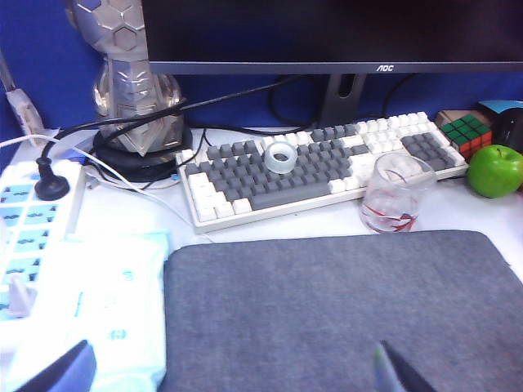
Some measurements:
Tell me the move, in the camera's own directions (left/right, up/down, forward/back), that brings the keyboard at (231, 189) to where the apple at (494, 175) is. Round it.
Right by 39 centimetres, up by 2 centimetres and forward by 6 centimetres.

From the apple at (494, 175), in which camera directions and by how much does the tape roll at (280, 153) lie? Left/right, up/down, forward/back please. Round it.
Left by 32 centimetres, up by 3 centimetres and back by 2 centimetres.

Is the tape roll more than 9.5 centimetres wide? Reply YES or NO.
NO.

